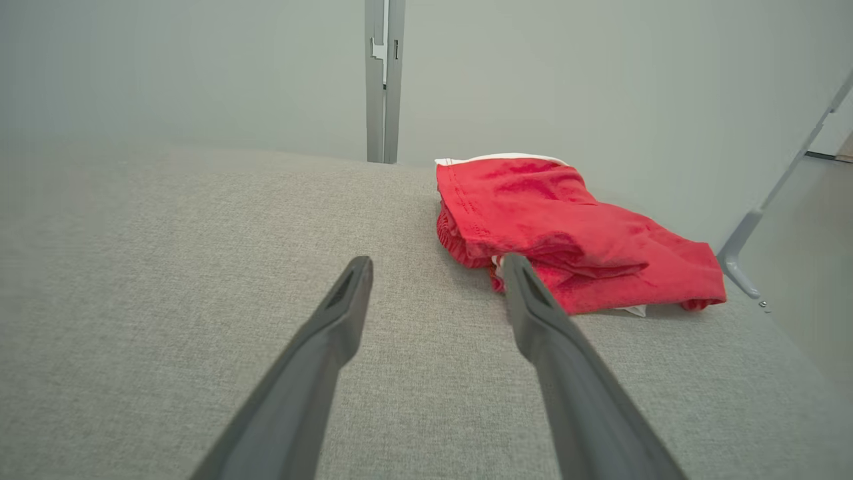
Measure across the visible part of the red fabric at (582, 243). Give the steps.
True size ≈ 23.6 cm
Opposite edges: (442, 198), (724, 290)
Apparent size = √((724 - 442)² + (290 - 198)²) = 297 px
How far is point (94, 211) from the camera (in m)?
0.296
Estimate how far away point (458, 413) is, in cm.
18.6
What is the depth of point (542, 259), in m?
0.239
